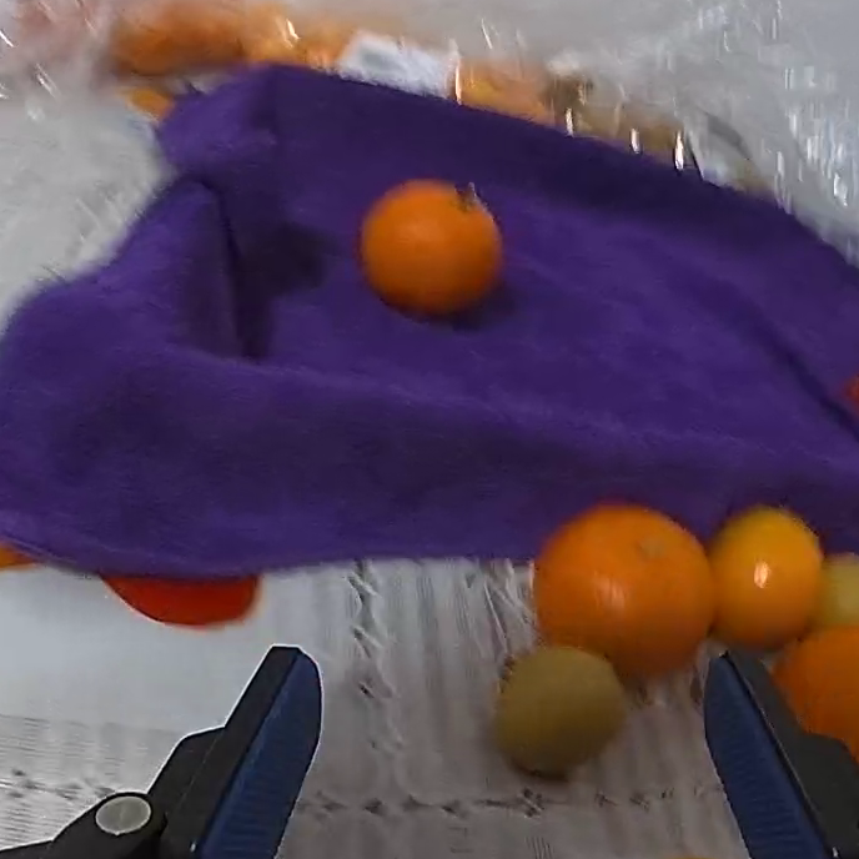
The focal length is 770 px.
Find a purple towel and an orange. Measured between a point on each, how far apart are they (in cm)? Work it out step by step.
Purple towel: pixel (215, 402), depth ≈ 13.8 cm
Orange: pixel (624, 582), depth ≈ 15.3 cm
Offset across the image ≈ 8.7 cm
Depth offset = 15.3 - 13.8 = 1.5 cm
Total distance = √(offset across the image² + depth offset²) = √(8.7² + 1.5²) = 8.8 cm
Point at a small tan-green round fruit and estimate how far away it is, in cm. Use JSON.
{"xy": [562, 706], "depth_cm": 13.6}
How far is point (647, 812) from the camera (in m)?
0.145
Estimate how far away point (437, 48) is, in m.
0.358
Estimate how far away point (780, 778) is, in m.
0.082
